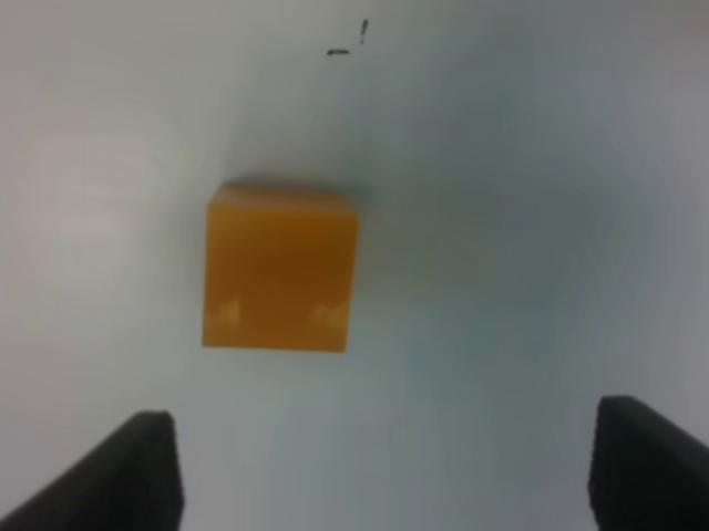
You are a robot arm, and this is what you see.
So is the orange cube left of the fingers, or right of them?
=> left
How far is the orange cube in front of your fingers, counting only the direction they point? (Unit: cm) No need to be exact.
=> 6
